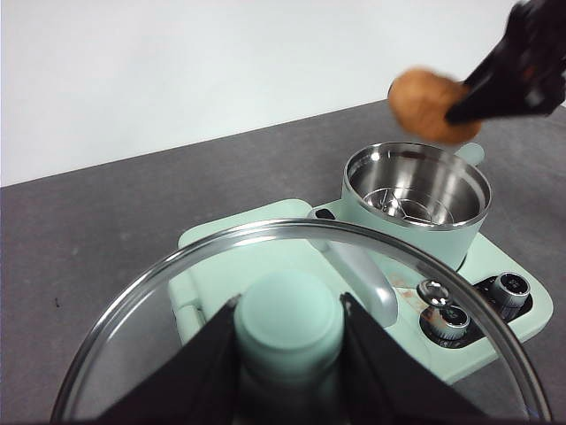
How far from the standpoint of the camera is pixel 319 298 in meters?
0.107

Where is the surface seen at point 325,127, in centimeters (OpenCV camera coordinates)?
(7.3, -17.5, 81.5)

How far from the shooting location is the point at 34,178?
65.9 cm

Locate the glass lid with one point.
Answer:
(151,301)

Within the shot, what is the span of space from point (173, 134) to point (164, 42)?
0.523 ft

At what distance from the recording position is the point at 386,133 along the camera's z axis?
802mm

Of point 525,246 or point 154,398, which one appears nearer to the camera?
point 154,398

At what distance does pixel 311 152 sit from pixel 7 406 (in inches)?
22.05

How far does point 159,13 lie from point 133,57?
2.99 inches

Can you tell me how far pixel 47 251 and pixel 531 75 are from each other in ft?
1.904

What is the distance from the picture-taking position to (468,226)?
39.2 centimetres

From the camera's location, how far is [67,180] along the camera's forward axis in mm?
660

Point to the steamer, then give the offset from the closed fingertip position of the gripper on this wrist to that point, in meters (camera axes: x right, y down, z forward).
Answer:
(416, 200), offset (0.159, -0.045, 0.386)

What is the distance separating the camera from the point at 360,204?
0.417 metres

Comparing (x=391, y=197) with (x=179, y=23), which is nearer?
(x=391, y=197)

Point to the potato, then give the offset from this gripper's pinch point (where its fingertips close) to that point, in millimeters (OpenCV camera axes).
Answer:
(427, 104), offset (121, -126, 233)

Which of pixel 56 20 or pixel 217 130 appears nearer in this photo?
pixel 56 20

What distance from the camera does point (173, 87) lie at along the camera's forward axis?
0.676 metres

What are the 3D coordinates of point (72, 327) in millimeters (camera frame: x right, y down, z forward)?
(-244, 128, 453)

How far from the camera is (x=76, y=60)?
0.585 metres
